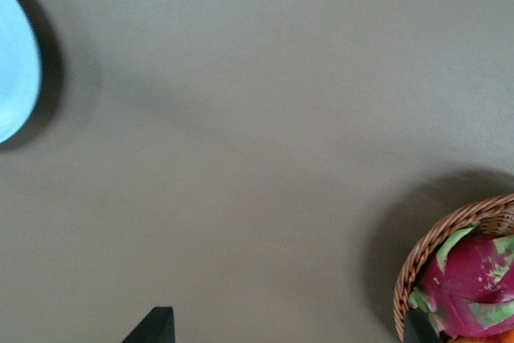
Question: Is the gripper going to be short of the blue plate at x=6, y=61 even after moving 12 centimetres in the direction it points? Return a boolean.
Answer: True

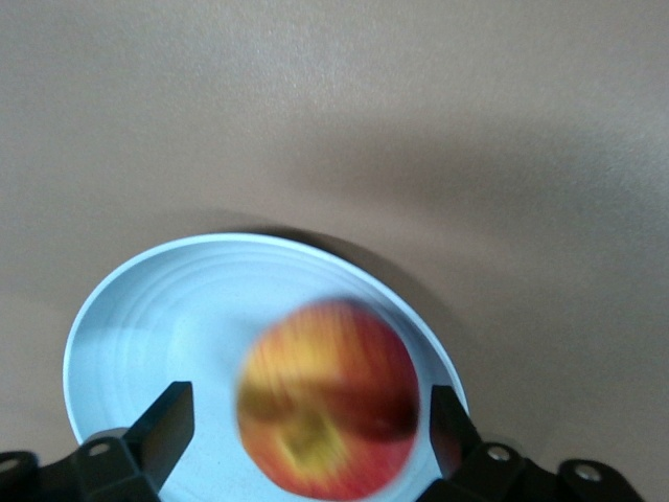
Question: Is the gripper going to be short of the light blue plate at x=158, y=335 even after moving 10 centimetres in the direction it points? Return a boolean.
Answer: False

